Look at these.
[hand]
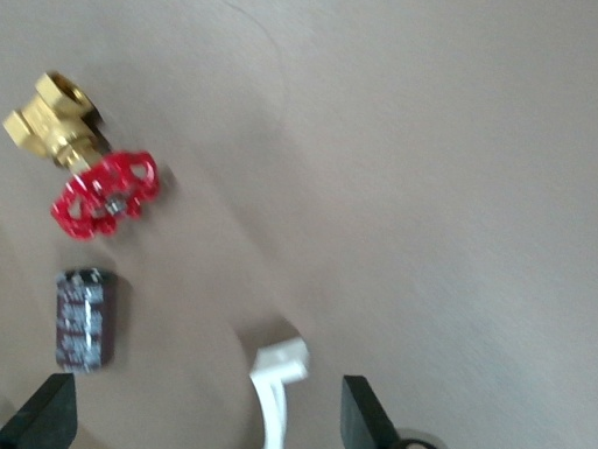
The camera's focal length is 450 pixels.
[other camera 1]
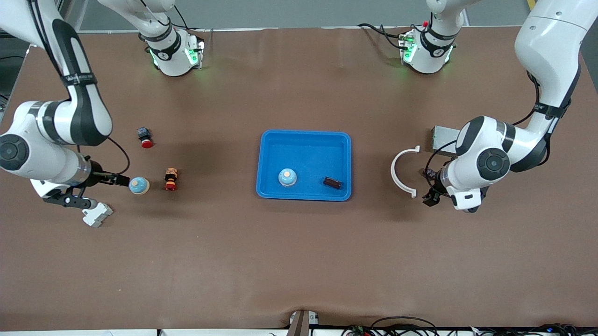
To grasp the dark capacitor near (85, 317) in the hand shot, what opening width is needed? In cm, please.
2.8 centimetres
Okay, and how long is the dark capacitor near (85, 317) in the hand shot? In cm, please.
5.1 centimetres
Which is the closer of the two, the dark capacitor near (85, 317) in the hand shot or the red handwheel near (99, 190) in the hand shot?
The red handwheel
